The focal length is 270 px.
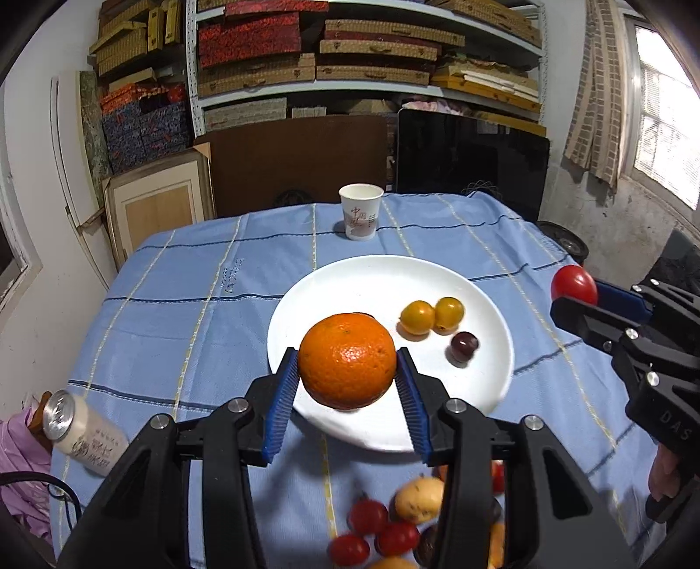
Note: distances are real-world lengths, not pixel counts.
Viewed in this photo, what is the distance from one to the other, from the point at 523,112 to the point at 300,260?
1.613 m

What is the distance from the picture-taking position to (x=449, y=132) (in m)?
1.045

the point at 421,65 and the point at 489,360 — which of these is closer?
the point at 489,360

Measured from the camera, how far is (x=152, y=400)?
225 millimetres

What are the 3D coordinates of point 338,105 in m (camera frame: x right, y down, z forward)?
(-0.036, -0.883, 1.084)

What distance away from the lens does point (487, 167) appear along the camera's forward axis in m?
1.165

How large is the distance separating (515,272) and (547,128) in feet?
5.045

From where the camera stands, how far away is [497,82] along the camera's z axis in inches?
36.63

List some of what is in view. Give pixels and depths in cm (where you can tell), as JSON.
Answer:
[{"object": "blue checked tablecloth", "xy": [174, 307], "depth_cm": 33.5}, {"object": "large round orange", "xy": [348, 361], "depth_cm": 10.3}, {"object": "white drink can", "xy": [85, 431]}, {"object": "round white ceramic plate", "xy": [490, 307], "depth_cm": 28.8}, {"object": "white paper cup", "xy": [360, 212], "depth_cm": 42.4}]

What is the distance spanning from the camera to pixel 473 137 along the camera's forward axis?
1.064 meters

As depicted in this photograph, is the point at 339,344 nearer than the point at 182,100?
Yes

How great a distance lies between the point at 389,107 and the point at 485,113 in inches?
20.65

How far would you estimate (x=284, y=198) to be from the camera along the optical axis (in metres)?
1.195

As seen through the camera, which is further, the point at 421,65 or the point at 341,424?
the point at 421,65

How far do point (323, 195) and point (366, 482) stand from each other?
47.74 inches

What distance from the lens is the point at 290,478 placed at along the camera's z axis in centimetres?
18.3

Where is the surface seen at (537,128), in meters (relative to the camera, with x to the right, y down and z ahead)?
(1.120, -0.941, 1.064)

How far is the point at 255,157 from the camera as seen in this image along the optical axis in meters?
1.071
